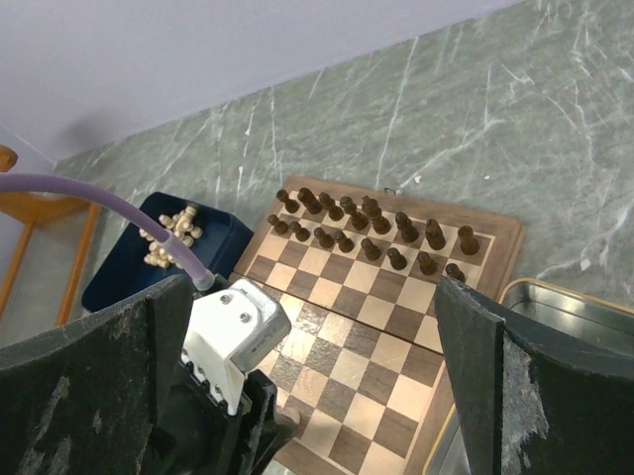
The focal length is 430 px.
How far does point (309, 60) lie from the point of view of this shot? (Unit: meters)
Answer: Point (309, 60) is at a depth of 0.672 meters.
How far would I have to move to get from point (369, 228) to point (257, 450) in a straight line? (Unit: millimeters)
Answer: The vector from point (369, 228) to point (257, 450) has a length of 244 millimeters.
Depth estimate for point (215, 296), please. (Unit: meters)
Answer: From the lens, point (215, 296) is about 0.256 meters away.
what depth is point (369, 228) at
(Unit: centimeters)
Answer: In this image, the depth of point (369, 228) is roughly 46.1 centimeters.
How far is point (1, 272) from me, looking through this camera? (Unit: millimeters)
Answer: The distance between the lens and point (1, 272) is 776 millimeters.
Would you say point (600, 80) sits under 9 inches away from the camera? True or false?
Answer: false
